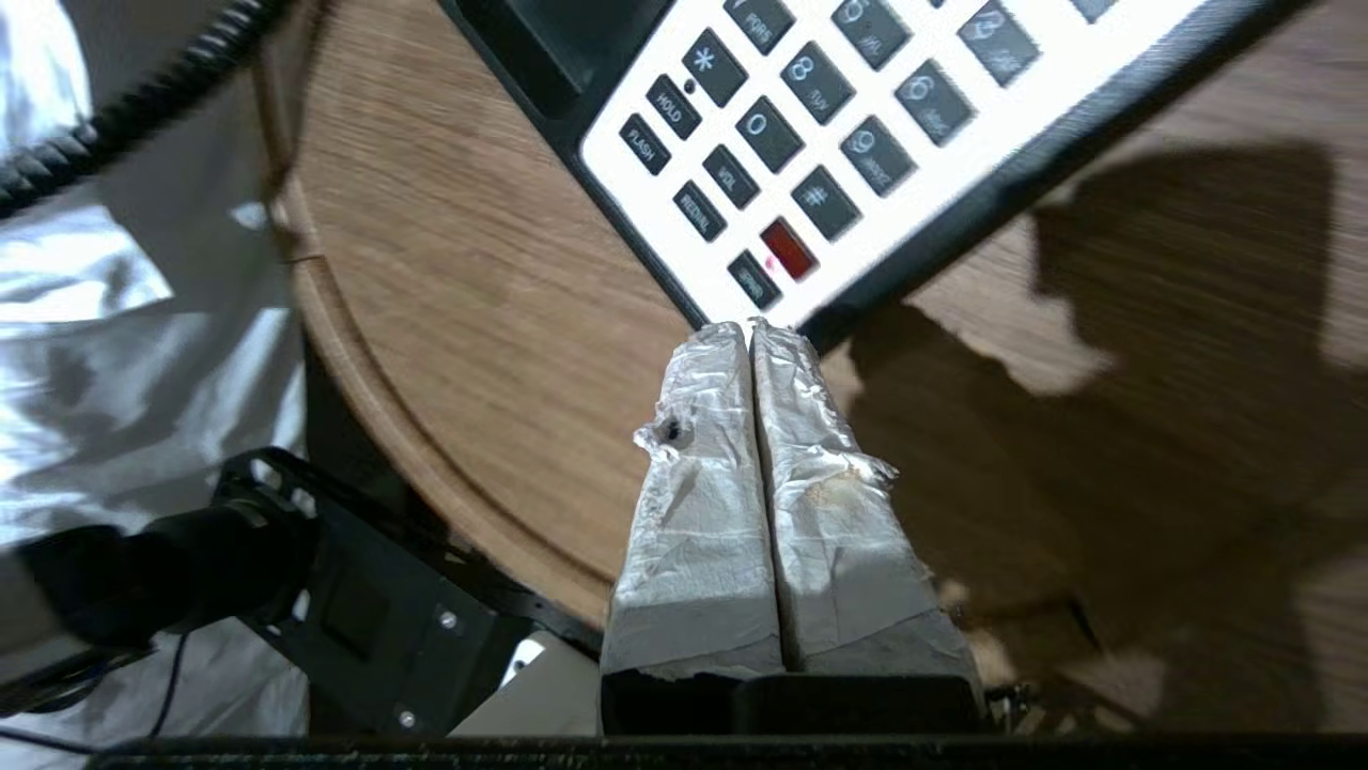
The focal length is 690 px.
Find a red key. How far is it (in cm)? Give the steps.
Location: (788, 247)
Opposite edges: (769, 225), (807, 273)
Span in the image = sqrt((807 - 769)**2 + (273 - 225)**2) = 61 px
Actual span ~ 1.3 cm
Depth = focal length * actual span / span in the image = 690 * 1.3 / 61 = 14.7 cm
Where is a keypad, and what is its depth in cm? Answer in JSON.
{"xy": [811, 140], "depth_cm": 13.9}
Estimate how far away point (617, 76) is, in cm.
16.0
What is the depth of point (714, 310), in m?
0.168
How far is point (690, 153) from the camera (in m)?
0.156
